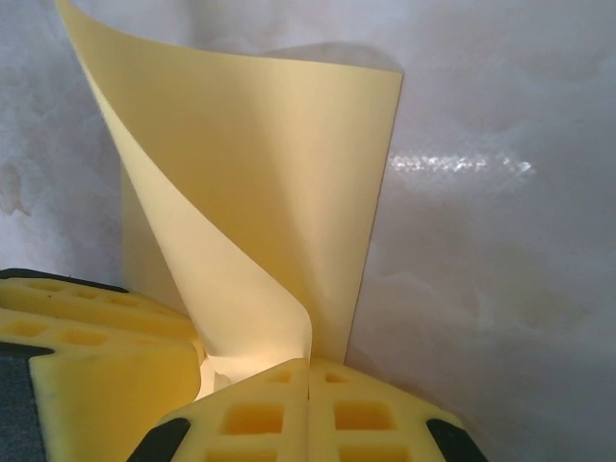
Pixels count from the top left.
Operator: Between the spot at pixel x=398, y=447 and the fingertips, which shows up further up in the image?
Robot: The fingertips are further up in the image.
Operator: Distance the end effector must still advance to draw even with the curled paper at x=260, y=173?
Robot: Around 0.019 m forward.
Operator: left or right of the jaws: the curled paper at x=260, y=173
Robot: Left, I think.
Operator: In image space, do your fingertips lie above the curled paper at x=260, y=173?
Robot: No.
